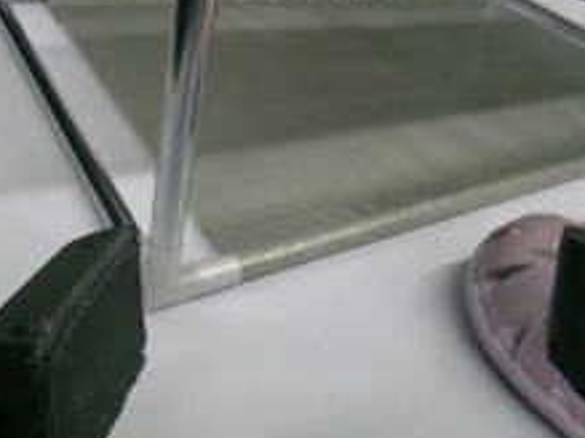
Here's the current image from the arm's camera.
Operator: Checking: how far is the spot at (410, 236) from my camera right now in meters? Number only.
Robot: 0.258
Operator: Checking: how far is the spot at (102, 260) from my camera right now in meters? Number only.
Robot: 0.083
Operator: Checking: how far is the spot at (257, 25) from my camera right now in meters? Number only.
Robot: 0.394
Operator: Checking: how far is the spot at (436, 353) from my camera right now in meters? Number only.
Robot: 0.208
Operator: Checking: how far is the spot at (583, 380) from my camera right now in meters? Number only.
Robot: 0.091
Operator: Checking: how far is the spot at (22, 273) from my camera right now in meters? Number only.
Robot: 0.195
